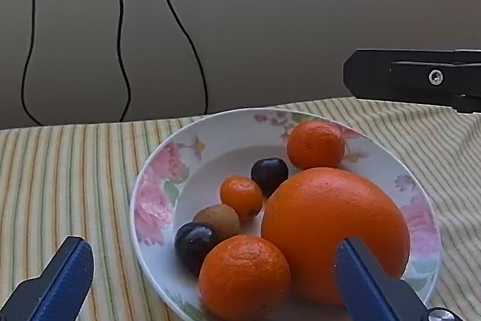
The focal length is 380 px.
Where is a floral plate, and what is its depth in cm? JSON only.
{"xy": [181, 176], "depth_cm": 22.9}
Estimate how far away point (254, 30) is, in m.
0.456
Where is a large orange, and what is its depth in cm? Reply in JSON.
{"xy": [319, 207], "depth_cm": 16.2}
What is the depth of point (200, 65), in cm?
47.3
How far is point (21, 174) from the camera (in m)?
0.245
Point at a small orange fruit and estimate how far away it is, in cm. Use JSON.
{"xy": [243, 280], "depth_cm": 14.6}
